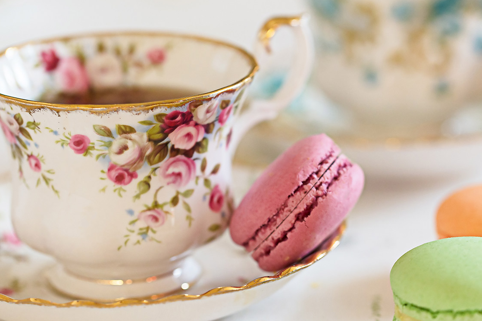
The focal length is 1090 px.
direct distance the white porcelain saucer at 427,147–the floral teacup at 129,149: 14 cm
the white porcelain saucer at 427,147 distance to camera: 41 cm
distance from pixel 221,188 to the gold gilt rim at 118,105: 5 cm
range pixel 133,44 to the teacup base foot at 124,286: 9 cm
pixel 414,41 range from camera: 45 cm
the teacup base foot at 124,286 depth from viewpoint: 34 cm
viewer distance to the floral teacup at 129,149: 32 cm
